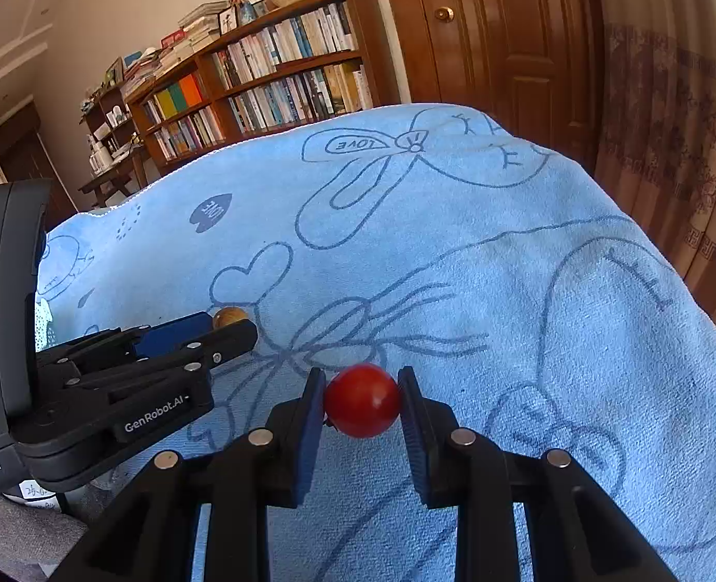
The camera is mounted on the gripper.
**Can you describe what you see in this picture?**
A black gripper holds a shiny red round item over a blue patterned blanket, with another gripper holding a brownish round item on the left and a bookshelf and wooden door behind.

**Let me know the depth of the surface at 475,100. Measure in centimeters. A rough figure will do.**
106 centimetres

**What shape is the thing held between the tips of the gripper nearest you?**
Round, like a ball.

**Is the glossy red fruit located at 362,400 nearer the camera than the surface at 401,86 is? (Y/N)**
Y

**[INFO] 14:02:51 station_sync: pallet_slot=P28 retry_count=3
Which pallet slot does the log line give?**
P28

**the depth at the surface at 302,511? Measure in centimeters. A rough figure will do.**
12 centimetres

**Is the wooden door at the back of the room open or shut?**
The wooden door appears to be shut.

